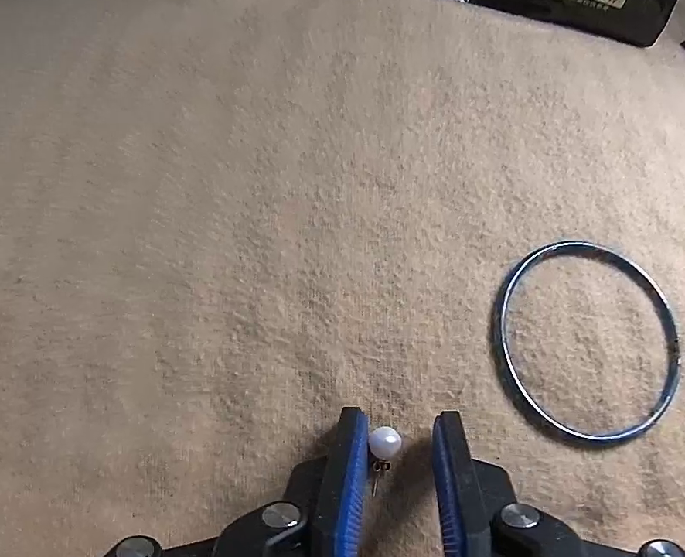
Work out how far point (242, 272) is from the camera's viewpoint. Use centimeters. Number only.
14.2
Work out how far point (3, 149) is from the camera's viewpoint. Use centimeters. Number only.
15.7
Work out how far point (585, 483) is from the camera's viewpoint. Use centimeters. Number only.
11.9
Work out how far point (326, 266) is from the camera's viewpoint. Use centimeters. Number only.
14.4
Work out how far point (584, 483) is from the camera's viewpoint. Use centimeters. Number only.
11.9
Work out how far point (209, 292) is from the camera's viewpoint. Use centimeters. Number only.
13.9
